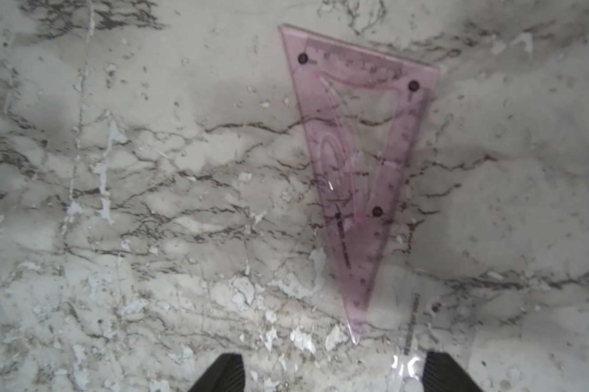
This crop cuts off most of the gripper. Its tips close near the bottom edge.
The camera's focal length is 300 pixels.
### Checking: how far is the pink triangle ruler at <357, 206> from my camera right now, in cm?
12.9

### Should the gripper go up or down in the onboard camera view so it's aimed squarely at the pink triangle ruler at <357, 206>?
up

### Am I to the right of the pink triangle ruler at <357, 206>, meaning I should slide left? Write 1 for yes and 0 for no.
0

